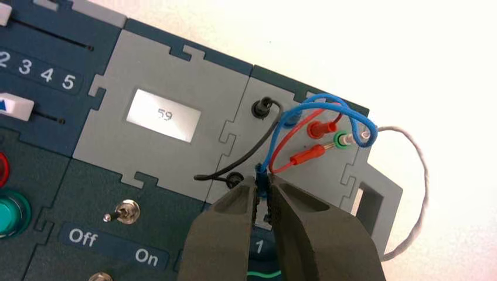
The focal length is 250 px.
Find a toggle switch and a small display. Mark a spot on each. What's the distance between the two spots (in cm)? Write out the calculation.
Toggle switch: pixel (126, 212), depth ≈ 17.3 cm
Small display: pixel (164, 115), depth ≈ 18.5 cm
Gap across the image ≈ 7.3 cm
Depth gap = 18.5 − 17.3 = 1.2 cm
Straight-line distance = √(gap across the image² + depth gap²) = √(7.3² + 1.2²) = 7.4 cm
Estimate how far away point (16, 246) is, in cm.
17.0
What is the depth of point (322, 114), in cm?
19.7
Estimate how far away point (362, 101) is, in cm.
28.8
